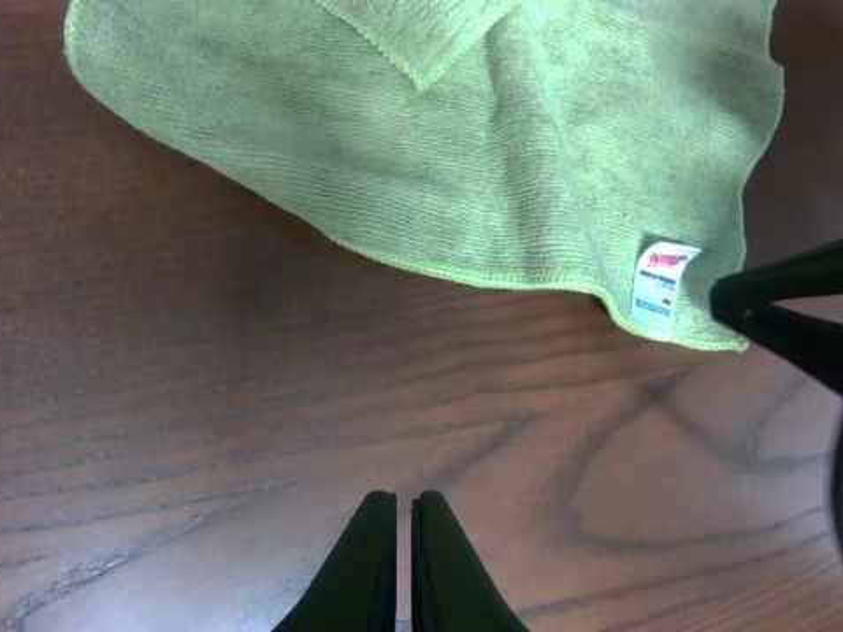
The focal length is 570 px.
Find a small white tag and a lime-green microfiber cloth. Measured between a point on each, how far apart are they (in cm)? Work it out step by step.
Small white tag: pixel (666, 257), depth ≈ 24.2 cm
Lime-green microfiber cloth: pixel (503, 139), depth ≈ 22.9 cm
Difference in the image plane ≈ 8.6 cm
Depth difference = 24.2 − 22.9 = 1.3 cm
Straight-line distance = √(difference in the image plane² + depth difference²) = √(8.6² + 1.3²) = 8.7 cm
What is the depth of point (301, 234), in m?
0.21
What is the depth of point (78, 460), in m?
0.18
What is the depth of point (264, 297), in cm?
20.2
